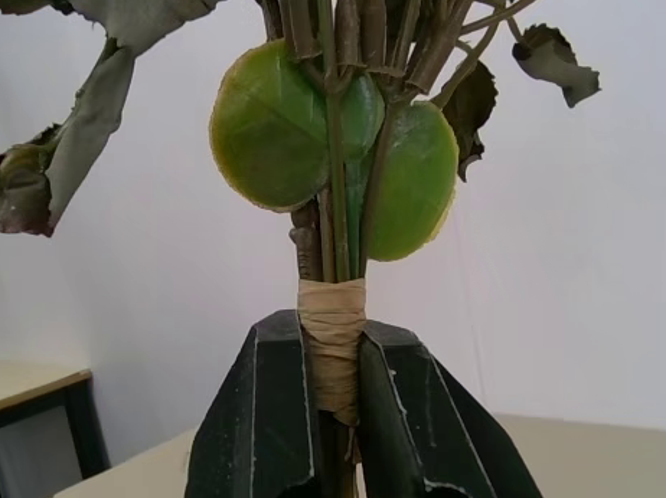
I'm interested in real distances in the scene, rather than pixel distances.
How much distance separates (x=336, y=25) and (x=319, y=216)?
0.093 ft

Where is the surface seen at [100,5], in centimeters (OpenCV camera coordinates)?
(-3.1, -3.3, 7.5)

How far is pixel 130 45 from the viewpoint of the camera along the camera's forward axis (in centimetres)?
7.8

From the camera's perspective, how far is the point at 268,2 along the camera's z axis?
3.48 inches

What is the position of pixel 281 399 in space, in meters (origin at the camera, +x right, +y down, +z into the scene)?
(-0.006, 0.018, 0.066)

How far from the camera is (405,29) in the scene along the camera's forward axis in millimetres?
90

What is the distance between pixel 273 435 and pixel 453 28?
0.071 meters

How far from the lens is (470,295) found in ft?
2.153

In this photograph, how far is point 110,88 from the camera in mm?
79

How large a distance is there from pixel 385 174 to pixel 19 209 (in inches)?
2.19

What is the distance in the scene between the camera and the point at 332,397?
0.279ft

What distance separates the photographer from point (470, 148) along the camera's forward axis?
0.402 feet

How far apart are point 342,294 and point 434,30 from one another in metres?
0.045

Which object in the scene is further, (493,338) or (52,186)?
(493,338)

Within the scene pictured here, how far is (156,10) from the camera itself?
0.077 m

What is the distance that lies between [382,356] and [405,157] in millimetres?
35

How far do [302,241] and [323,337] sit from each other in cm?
1.6

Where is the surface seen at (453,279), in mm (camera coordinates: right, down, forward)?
(137, 36, 664)

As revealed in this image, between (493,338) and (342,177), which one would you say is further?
(493,338)

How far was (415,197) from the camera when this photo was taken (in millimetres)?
97
